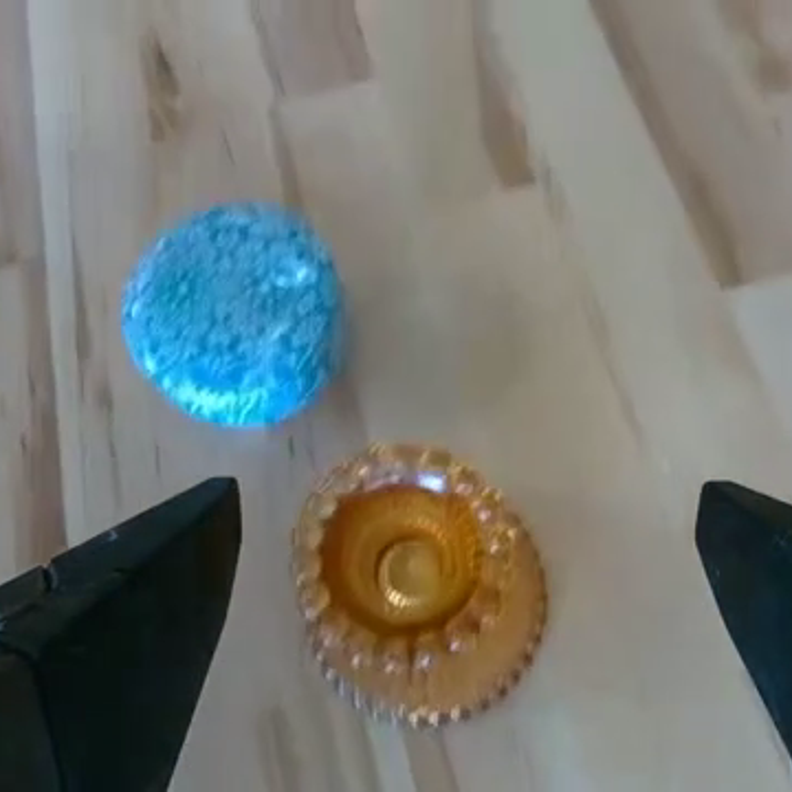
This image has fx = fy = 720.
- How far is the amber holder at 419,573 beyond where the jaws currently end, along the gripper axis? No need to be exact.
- 7 centimetres.
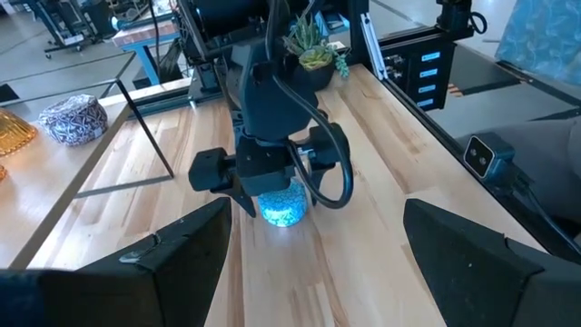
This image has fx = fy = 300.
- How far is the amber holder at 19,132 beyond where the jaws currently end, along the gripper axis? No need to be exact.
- 26 centimetres.
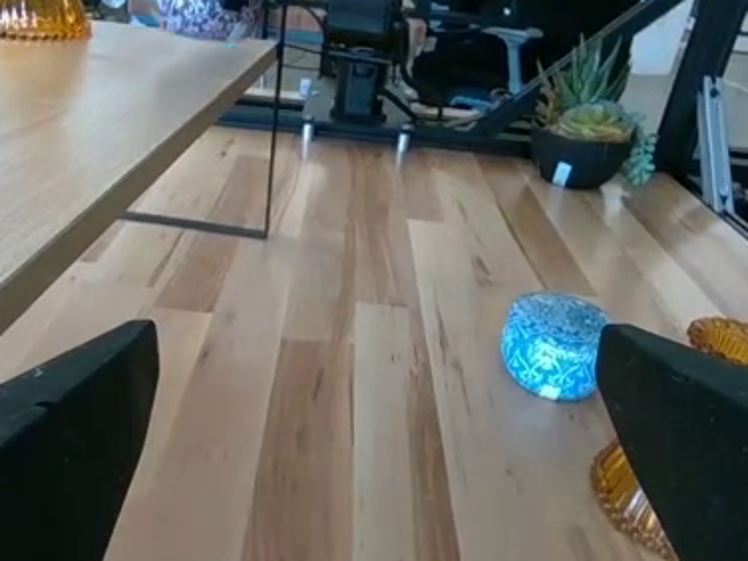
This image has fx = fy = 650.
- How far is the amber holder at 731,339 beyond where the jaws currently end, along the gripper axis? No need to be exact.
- 13 centimetres.
